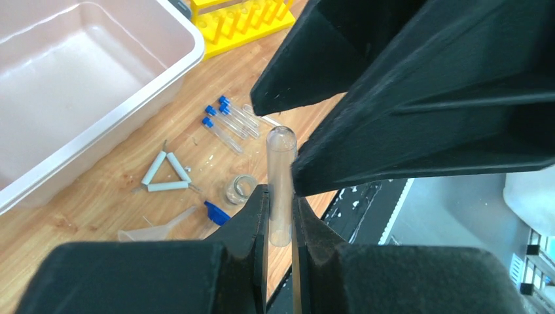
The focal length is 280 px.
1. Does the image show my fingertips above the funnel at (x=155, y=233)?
yes
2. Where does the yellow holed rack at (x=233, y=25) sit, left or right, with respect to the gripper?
left
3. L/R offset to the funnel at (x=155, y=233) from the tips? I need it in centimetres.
16.9 to the left
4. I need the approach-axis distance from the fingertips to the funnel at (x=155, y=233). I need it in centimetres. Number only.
8.0
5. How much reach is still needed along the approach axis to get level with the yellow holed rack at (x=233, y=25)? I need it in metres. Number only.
0.407
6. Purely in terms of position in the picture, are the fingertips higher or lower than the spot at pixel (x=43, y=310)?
higher
